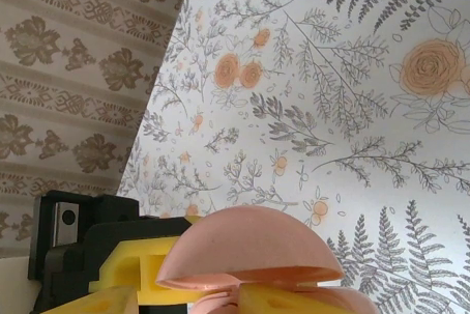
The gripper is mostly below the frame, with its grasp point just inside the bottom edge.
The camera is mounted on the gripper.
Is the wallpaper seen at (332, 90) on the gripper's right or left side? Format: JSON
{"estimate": "right"}
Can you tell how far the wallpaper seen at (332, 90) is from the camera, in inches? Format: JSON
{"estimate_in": 13.2}
